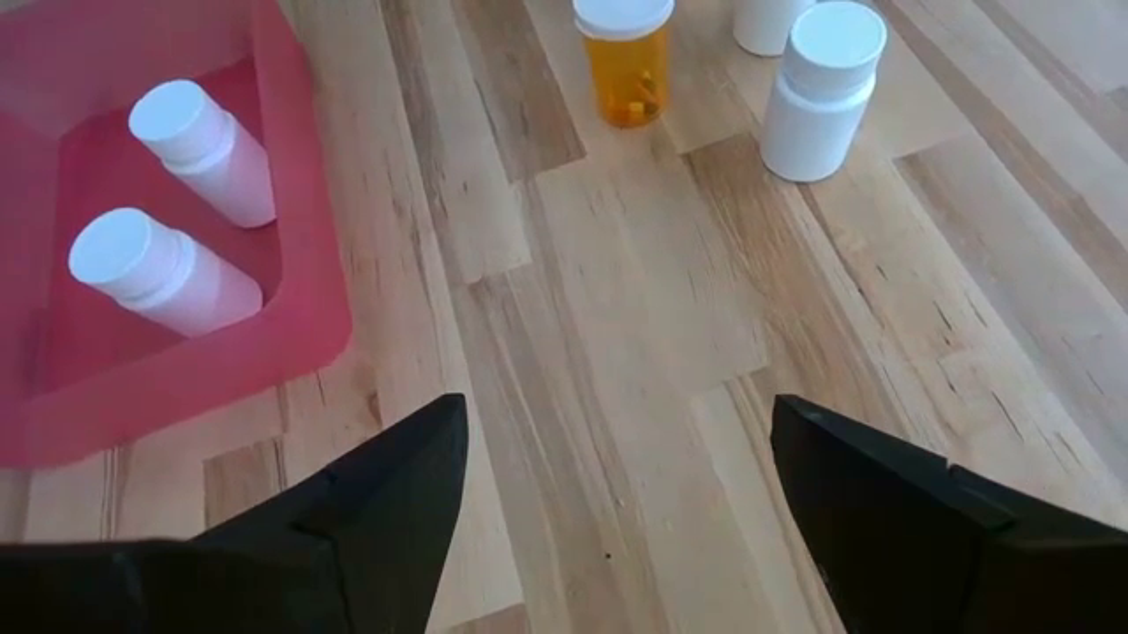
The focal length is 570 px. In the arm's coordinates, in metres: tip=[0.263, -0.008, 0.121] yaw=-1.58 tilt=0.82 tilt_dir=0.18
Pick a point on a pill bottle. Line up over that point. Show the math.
Pill bottle: at (138, 261)
Spot straight below the gripper: (667, 503)
Offset right in the image ≈ -0.198 m
Offset up in the image ≈ 0.085 m
Image right, in the arm's axes = (cos(yaw), sin(yaw)) = (cos(-1.58), sin(-1.58)) = (-0.009, -1.000)
Image up, in the arm's axes = (-sin(yaw), cos(yaw)) = (1.000, -0.009)
Move = offset right · image right + offset up · image up = -0.198 · (-0.009, -1.000) + 0.085 · (1.000, -0.009) = (0.087, 0.197) m
Target = tip + move = (0.263, -0.008) + (0.087, 0.197) = (0.350, 0.189) m
Distance to move = √(0.087² + 0.197²) = 0.215 m
Lined up to begin with (within 0.02 m)? 0.215 ≥ 0.02, so no
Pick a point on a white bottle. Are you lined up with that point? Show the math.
White bottle: at (205, 148)
Spot straight below the gripper: (667, 503)
Offset right in the image ≈ -0.198 m
Offset up in the image ≈ 0.153 m
Image right, in the arm's axes = (cos(yaw), sin(yaw)) = (cos(-1.58), sin(-1.58)) = (-0.009, -1.000)
Image up, in the arm's axes = (-sin(yaw), cos(yaw)) = (1.000, -0.009)
Move = offset right · image right + offset up · image up = -0.198 · (-0.009, -1.000) + 0.153 · (1.000, -0.009) = (0.155, 0.197) m
Target = tip + move = (0.263, -0.008) + (0.155, 0.197) = (0.418, 0.189) m
Distance to move = √(0.155² + 0.197²) = 0.251 m
Lined up (within 0.02 m)? 0.251 ≥ 0.02, so no
